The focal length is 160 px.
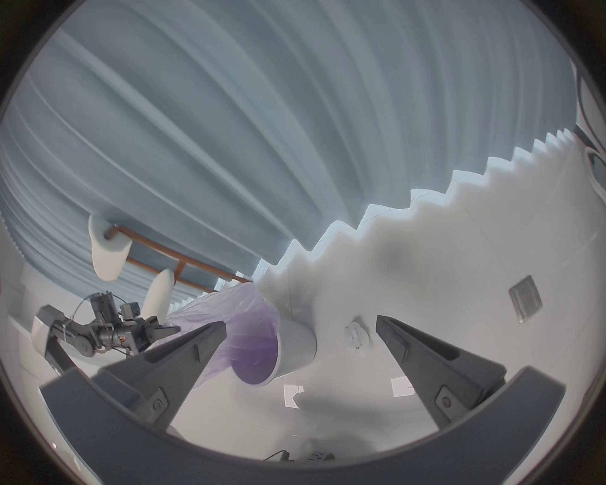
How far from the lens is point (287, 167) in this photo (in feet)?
1.601

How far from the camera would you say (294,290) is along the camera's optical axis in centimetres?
72.0

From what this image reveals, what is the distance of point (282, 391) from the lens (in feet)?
1.684

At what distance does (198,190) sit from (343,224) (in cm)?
60.6

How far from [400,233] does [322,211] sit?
32.2 cm

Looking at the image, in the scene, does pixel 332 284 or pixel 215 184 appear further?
pixel 332 284

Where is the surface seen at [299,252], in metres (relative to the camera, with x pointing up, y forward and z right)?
(-0.047, 0.815, -0.012)

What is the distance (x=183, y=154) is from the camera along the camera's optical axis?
38.3cm

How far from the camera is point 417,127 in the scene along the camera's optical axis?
1.142 feet

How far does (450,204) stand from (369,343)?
0.596 m

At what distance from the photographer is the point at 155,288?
0.510 m

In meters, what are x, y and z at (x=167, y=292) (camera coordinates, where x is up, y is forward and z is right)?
(-0.196, 0.520, -0.535)

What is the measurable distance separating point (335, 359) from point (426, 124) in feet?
2.610

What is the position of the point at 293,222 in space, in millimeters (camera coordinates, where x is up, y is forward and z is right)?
(76, 592, -31)

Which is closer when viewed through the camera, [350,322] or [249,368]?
[249,368]

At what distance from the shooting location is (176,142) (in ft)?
1.162

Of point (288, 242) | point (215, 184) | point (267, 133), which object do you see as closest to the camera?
point (267, 133)

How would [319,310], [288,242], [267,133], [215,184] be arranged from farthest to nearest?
1. [288,242]
2. [319,310]
3. [215,184]
4. [267,133]

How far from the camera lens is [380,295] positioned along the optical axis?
1.688ft

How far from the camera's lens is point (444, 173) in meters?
0.442

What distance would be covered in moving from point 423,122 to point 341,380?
2.747 ft

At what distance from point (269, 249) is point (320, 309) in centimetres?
34.5

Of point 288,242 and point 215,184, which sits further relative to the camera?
point 288,242
